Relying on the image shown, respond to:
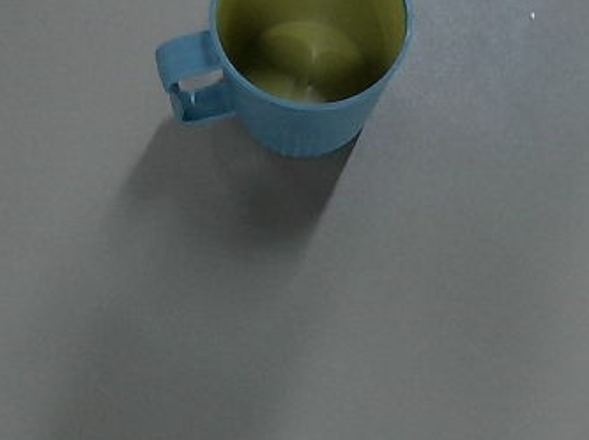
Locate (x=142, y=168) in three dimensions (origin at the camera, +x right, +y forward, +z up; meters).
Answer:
(-0.076, 0.416, 0.026)

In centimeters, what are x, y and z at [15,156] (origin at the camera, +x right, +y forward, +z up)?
(-13.9, 41.4, 3.2)

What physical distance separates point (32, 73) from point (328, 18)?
0.503 ft

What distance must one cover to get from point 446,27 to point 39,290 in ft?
0.817

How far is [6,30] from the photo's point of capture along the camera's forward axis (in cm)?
42.3

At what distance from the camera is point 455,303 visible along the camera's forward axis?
415mm

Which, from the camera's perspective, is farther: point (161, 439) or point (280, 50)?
point (280, 50)

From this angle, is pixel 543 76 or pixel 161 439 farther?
pixel 543 76

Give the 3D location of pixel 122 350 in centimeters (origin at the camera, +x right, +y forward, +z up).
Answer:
(-8.2, 40.4, -6.2)

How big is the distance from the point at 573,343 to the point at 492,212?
0.077 meters

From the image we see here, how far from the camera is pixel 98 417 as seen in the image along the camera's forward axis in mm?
398

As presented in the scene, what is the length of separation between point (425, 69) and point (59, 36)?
19.2cm

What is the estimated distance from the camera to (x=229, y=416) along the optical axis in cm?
40.1

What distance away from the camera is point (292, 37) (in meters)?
0.428

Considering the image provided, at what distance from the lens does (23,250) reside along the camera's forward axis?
1.337 ft

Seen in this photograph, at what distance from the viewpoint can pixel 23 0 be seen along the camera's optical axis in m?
0.425

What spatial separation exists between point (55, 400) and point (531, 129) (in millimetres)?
275

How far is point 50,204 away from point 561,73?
0.905 ft

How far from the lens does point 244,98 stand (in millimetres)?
351

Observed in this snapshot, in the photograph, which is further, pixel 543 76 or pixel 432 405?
pixel 543 76

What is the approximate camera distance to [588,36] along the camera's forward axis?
1.435 feet
